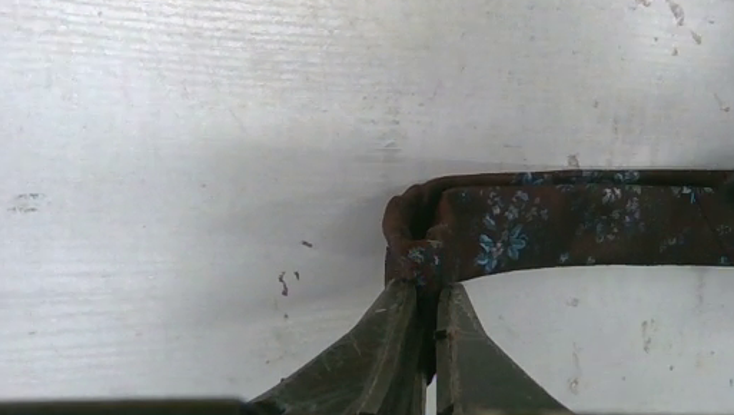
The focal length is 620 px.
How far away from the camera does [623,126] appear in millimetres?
233

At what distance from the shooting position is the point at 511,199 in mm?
203

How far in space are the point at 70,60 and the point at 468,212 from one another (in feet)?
0.429

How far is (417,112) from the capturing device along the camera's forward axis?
22.1 cm

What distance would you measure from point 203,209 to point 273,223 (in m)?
0.023

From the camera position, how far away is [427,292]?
0.453 ft

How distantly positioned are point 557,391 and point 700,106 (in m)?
0.131

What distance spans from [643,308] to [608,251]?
4.3 centimetres

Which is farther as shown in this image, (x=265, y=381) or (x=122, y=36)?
(x=265, y=381)

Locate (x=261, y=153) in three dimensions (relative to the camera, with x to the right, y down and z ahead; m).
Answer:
(-0.035, -0.018, 0.216)

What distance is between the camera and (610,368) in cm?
24.8

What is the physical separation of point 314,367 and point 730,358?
24.2 centimetres

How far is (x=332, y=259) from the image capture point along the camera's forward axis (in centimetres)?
22.5

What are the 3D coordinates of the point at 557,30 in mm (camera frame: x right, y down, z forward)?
(71, -66, 223)

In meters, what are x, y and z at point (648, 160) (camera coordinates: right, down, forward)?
(0.113, -0.019, 0.236)

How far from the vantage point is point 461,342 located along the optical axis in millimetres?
100

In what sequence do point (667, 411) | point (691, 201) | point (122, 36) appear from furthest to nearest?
point (667, 411), point (691, 201), point (122, 36)

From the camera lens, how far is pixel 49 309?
0.214 meters

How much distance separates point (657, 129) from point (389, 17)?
11.5 cm

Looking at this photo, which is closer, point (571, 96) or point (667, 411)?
point (571, 96)

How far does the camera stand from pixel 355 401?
0.257 ft

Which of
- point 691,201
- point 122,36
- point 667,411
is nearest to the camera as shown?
point 122,36

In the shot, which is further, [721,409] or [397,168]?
[721,409]
